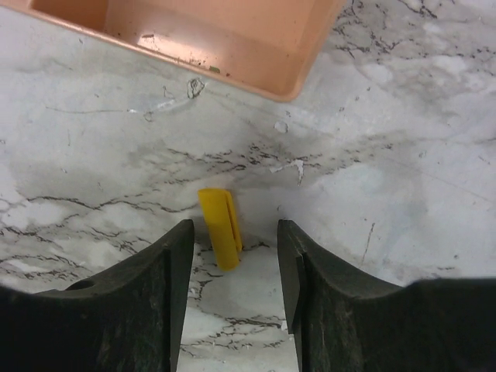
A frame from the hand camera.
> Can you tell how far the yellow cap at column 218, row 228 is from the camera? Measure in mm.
147 mm
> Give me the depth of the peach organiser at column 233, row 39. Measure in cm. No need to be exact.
12 cm
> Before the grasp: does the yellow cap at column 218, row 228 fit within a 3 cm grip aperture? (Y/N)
Y
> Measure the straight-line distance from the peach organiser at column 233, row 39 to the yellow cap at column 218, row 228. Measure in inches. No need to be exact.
3 in
